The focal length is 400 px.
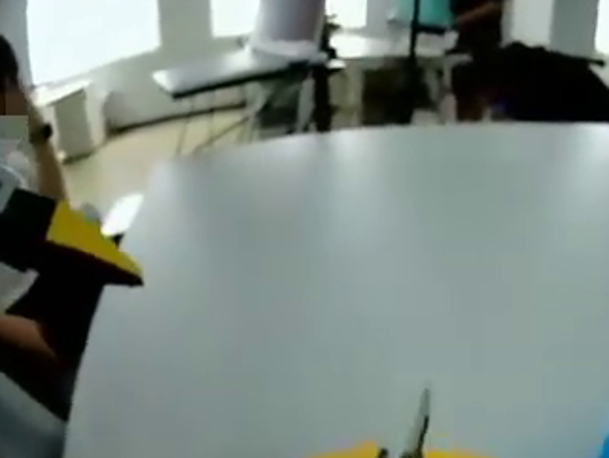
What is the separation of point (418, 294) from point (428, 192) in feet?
0.587

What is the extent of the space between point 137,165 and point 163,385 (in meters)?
3.206

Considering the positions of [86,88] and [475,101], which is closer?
[475,101]

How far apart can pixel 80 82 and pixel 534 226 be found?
4.793 metres

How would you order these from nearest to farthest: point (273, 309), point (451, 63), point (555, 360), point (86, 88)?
point (555, 360), point (273, 309), point (451, 63), point (86, 88)

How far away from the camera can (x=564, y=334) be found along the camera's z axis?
0.225 meters

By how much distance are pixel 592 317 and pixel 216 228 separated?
0.347 m

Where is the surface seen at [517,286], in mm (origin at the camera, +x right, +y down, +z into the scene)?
(162, 44, 275)

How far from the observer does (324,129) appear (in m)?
0.847

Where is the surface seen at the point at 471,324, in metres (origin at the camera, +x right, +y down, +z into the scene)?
(0.112, 0.065, 0.249)

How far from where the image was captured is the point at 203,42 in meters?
3.843

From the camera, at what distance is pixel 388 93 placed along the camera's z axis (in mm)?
2293

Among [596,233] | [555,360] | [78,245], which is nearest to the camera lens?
[78,245]

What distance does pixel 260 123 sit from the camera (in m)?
2.078

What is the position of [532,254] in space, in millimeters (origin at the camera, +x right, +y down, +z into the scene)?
(197, 21, 310)

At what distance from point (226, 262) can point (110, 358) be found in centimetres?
13.2

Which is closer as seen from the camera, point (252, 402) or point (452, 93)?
point (252, 402)

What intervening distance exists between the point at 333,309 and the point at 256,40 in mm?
814

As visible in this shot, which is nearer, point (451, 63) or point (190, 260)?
point (190, 260)

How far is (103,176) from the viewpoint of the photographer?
297.6 cm

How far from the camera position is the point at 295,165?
20.90 inches

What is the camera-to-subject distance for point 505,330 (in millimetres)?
239

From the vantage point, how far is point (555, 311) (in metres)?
0.245
